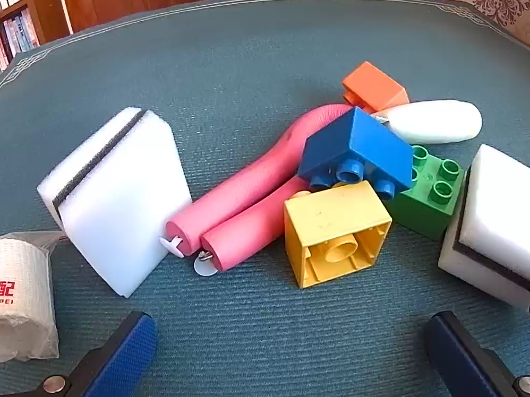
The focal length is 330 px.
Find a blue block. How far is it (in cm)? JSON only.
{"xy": [356, 150], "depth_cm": 10.1}
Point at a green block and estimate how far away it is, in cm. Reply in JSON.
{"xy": [432, 193], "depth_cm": 12.1}
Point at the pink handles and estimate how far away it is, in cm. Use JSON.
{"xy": [256, 210], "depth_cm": 12.0}
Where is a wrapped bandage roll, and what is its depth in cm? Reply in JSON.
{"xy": [12, 300], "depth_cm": 8.0}
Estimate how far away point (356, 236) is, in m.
0.114
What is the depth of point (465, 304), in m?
0.114
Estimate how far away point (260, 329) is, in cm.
11.1
